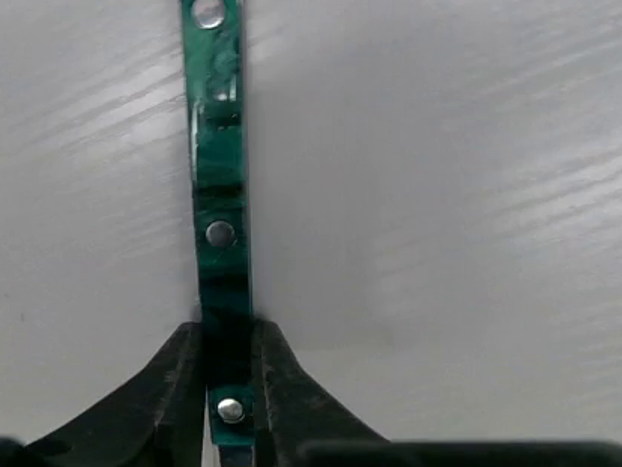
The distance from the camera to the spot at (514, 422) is 15.6 cm.
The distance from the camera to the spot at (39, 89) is 12.7 cm.
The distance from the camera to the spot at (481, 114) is 12.9 cm.
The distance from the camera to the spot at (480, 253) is 14.0 cm.
